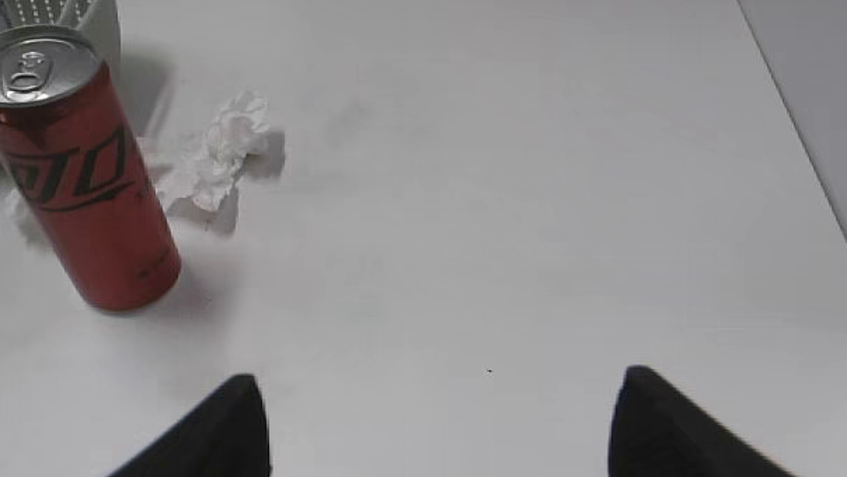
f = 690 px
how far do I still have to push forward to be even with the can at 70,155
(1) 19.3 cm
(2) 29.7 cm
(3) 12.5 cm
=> 1
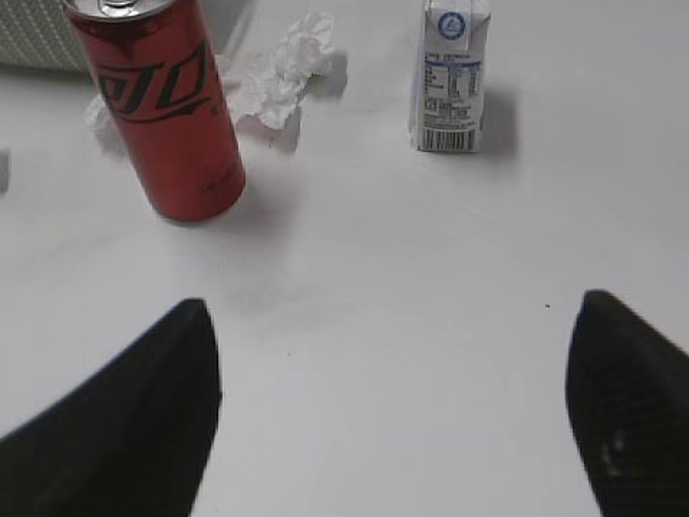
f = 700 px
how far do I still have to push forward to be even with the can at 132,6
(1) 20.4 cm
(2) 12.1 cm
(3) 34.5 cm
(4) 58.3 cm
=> 1
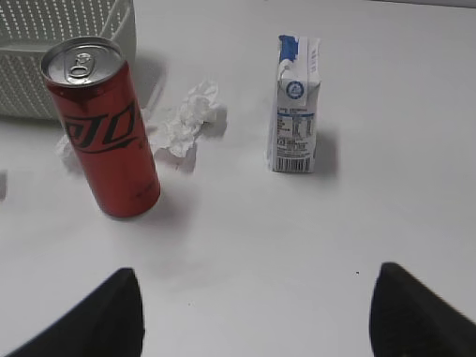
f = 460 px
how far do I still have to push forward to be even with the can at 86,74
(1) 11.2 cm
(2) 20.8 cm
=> 2
